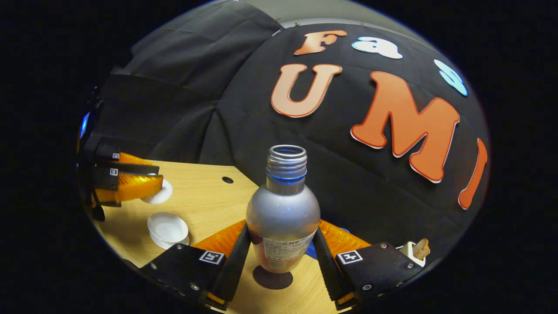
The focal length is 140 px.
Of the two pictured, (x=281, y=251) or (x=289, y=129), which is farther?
(x=289, y=129)

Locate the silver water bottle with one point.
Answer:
[283,209]

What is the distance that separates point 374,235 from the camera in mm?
317

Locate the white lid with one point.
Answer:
(159,194)

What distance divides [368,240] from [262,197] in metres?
0.47

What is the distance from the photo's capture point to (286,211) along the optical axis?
84mm

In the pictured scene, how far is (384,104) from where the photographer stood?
0.28 meters

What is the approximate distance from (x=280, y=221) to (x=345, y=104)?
16.50 inches

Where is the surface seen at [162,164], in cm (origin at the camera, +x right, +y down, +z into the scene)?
(-47.9, 1.7, 41.6)

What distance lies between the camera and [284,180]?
0.268 ft

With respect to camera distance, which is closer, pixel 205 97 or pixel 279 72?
pixel 279 72

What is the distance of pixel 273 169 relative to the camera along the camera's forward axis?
8.1cm

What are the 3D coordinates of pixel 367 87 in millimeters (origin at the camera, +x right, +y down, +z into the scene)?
(264, -256, 314)

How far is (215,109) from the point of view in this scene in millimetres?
783

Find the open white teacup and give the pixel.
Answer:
[168,228]

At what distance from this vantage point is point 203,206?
0.34 meters

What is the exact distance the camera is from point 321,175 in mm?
431

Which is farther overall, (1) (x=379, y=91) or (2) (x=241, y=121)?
(2) (x=241, y=121)

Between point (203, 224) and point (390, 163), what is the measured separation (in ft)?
1.67

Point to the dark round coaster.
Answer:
(272,278)

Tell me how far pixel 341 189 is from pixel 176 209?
1.536 feet
